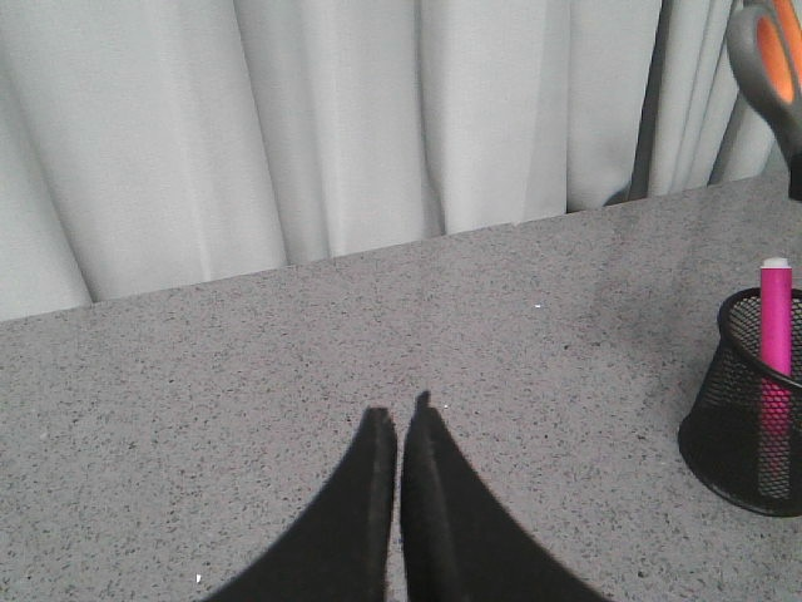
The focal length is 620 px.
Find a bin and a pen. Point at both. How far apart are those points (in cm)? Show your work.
Bin: pixel (751, 415), depth ≈ 32.4 cm
Pen: pixel (776, 329), depth ≈ 33.7 cm
Offset across the image ≈ 4.8 cm
Depth offset = 33.7 - 32.4 = 1.3 cm
Distance = sqrt(offset across the image^2 + depth offset^2) = sqrt(4.8^2 + 1.3^2) = 5.0 cm
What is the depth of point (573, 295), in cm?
50.5
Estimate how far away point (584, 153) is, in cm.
63.3
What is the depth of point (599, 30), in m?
0.559
